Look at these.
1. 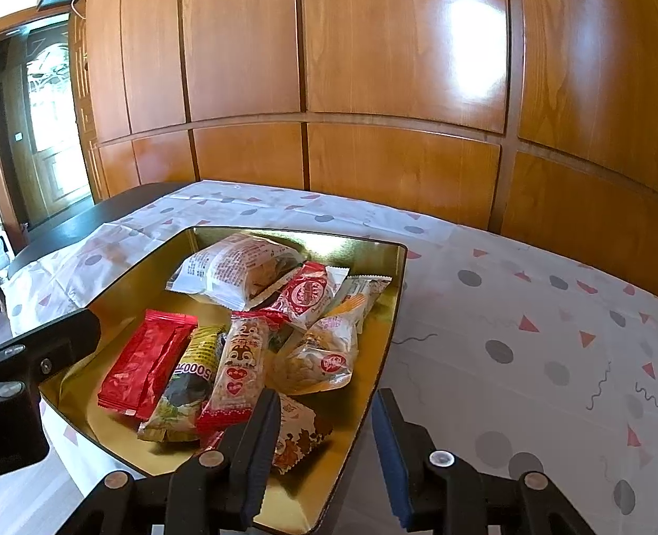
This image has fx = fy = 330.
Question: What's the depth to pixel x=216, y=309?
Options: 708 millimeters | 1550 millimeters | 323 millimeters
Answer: 323 millimeters

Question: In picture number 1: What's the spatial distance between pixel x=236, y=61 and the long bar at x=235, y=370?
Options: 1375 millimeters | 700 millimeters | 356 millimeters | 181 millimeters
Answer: 700 millimeters

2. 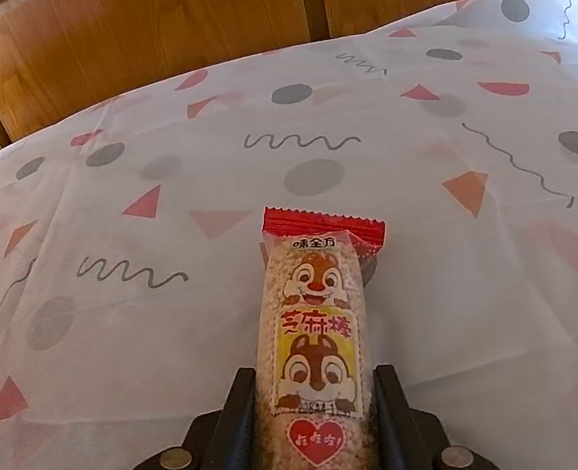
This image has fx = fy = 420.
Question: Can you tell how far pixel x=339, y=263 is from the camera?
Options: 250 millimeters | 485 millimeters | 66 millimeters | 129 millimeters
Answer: 129 millimeters

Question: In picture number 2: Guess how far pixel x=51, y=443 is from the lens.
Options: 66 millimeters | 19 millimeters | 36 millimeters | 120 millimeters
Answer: 120 millimeters

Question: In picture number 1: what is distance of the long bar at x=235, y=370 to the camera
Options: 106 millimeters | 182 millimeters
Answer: 182 millimeters

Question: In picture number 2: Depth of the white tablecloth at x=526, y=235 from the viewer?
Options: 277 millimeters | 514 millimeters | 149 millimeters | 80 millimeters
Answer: 149 millimeters

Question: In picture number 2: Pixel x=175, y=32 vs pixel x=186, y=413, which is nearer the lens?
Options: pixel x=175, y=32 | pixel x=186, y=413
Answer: pixel x=186, y=413

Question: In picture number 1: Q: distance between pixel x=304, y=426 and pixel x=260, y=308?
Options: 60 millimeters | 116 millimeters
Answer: 116 millimeters

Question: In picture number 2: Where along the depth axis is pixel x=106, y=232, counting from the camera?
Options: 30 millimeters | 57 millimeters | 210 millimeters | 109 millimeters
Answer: 210 millimeters

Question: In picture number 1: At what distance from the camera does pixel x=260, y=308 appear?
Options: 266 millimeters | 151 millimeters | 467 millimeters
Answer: 266 millimeters

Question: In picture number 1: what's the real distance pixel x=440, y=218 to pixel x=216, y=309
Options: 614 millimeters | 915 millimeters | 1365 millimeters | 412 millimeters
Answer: 412 millimeters

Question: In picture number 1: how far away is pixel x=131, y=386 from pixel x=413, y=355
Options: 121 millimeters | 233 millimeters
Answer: 233 millimeters

